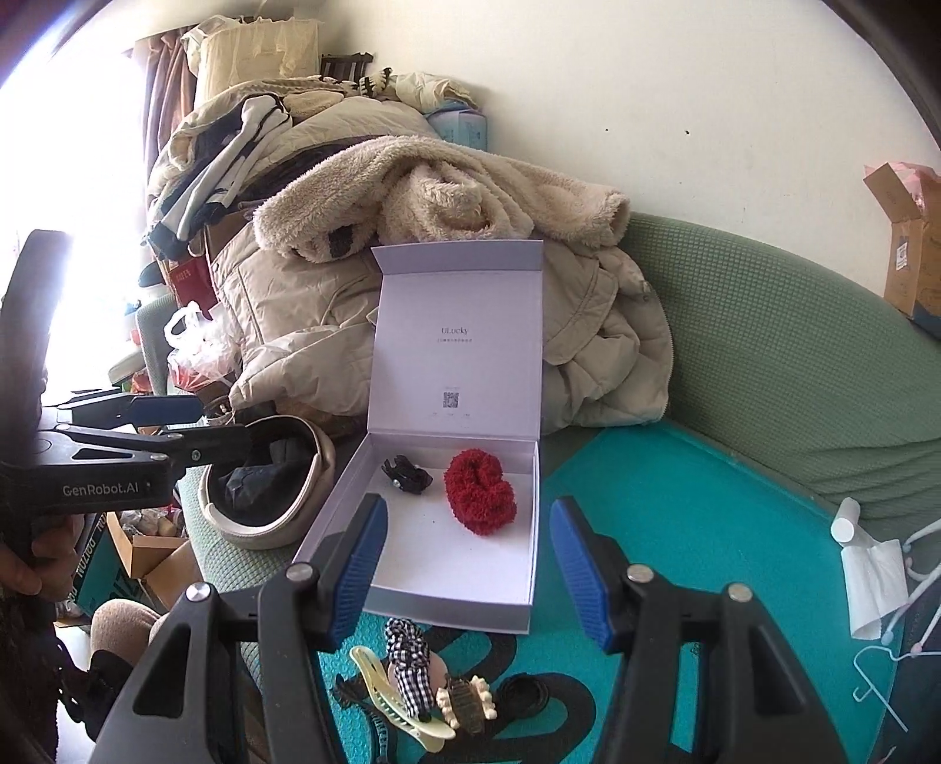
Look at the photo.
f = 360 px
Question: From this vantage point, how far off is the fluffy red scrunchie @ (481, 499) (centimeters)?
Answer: I'd estimate 37.5cm.

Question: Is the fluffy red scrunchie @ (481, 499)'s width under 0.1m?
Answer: yes

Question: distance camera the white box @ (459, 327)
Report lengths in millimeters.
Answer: 466mm from the camera.

